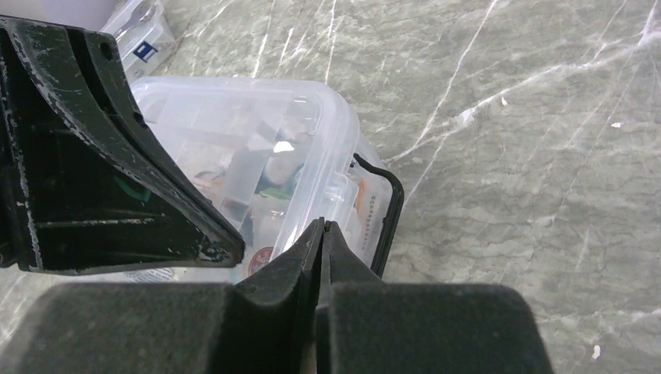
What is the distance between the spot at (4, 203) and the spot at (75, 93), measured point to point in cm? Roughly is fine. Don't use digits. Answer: five centimetres
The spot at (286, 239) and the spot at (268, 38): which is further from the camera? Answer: the spot at (268, 38)
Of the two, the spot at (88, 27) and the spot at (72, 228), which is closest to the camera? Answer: the spot at (72, 228)
